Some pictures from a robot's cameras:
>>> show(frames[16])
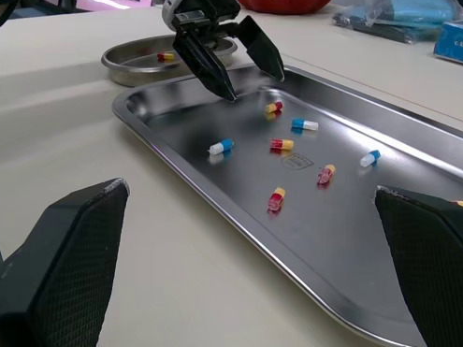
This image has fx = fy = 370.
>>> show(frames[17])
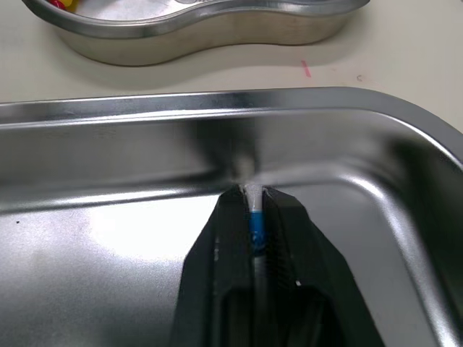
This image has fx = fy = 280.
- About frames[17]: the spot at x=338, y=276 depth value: 63 mm
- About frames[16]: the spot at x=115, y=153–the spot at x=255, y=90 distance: 177 mm
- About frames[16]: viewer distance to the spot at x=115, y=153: 289 mm
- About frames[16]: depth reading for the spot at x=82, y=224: 71 mm
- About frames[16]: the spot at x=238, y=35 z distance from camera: 376 mm
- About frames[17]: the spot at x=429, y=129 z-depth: 94 mm
